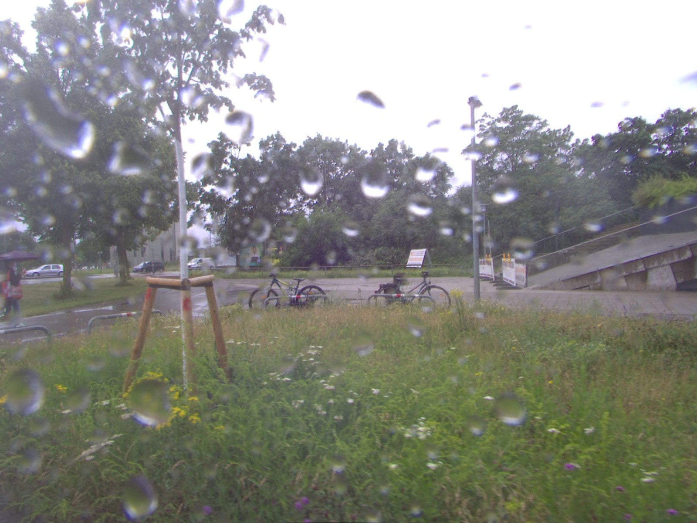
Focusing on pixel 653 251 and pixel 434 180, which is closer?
pixel 653 251

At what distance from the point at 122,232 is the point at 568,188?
35865mm

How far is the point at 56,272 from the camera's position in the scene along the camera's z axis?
4815 centimetres

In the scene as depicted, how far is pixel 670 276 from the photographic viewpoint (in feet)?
44.3

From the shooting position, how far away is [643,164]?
134 feet

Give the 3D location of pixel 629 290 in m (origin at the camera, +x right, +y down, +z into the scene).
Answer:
(8.96, 0.89, 14.04)

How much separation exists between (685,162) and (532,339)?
42813 mm

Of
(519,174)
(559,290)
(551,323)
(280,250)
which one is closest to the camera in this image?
(551,323)

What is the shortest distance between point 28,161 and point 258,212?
31.8 metres

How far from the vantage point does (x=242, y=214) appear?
51515 millimetres

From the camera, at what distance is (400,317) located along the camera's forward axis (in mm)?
6988

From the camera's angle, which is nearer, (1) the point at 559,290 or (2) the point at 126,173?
(1) the point at 559,290

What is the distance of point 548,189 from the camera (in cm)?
3980

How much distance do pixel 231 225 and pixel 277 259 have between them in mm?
9450

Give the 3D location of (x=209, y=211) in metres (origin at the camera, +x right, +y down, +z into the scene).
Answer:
(-16.83, -5.85, 51.16)

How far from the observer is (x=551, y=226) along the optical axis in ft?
125

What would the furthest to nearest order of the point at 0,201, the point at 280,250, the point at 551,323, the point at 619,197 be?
the point at 280,250 > the point at 619,197 > the point at 0,201 > the point at 551,323

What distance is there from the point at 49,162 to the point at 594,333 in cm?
1681

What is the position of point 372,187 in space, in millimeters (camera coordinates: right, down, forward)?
(2929, -8730, 52677)

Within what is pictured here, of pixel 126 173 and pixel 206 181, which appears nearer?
pixel 126 173

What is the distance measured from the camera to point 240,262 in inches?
2022

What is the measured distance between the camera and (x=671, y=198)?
16670mm

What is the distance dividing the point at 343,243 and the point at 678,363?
36972 millimetres
